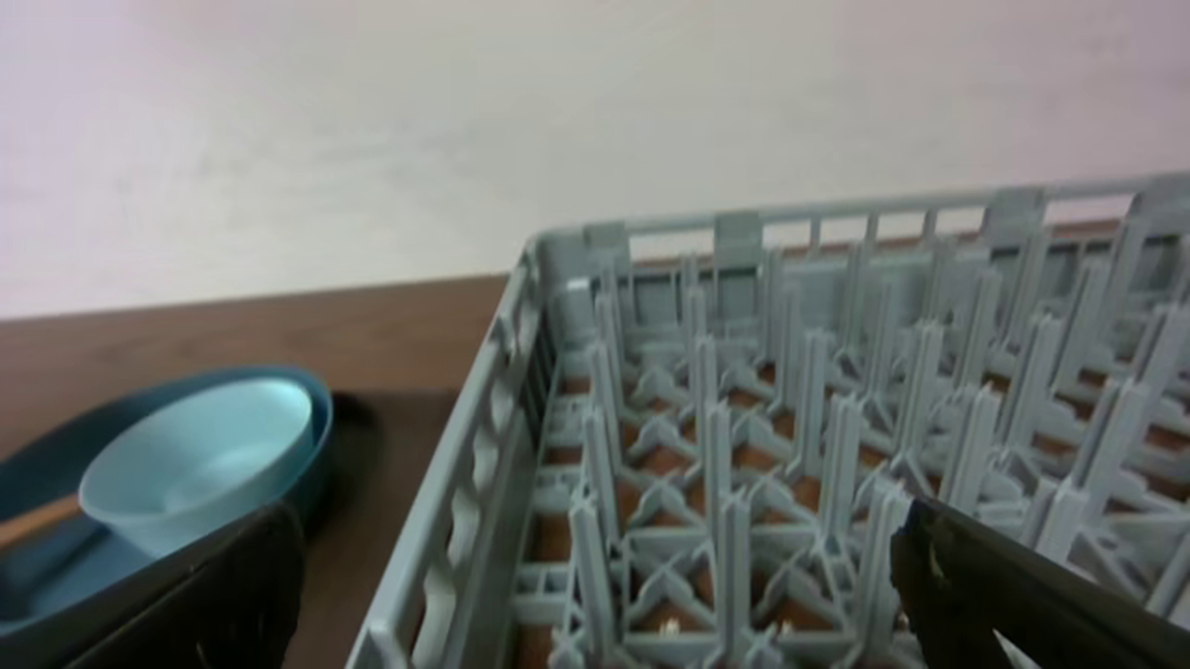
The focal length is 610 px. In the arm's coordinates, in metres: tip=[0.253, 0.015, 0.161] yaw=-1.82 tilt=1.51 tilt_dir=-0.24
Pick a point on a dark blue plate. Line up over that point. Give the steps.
Dark blue plate: at (64, 565)
Going straight down, the gripper lands: below the image
Error right in the image ≈ -0.322 m
Error up in the image ≈ 0.166 m
Image right, in the arm's axes = (cos(yaw), sin(yaw)) = (cos(-1.82), sin(-1.82)) = (-0.247, -0.969)
Image up, in the arm's axes = (-sin(yaw), cos(yaw)) = (0.969, -0.247)
Move = error right × image right + error up × image up = -0.322 × (-0.247, -0.969) + 0.166 × (0.969, -0.247) = (0.240, 0.271) m
New position = tip + move = (0.253, 0.015) + (0.240, 0.271) = (0.493, 0.286) m
Distance to move = √(0.240² + 0.271²) = 0.362 m
Lined up to begin with (within 0.02 m)? 0.362 ≥ 0.02, so no
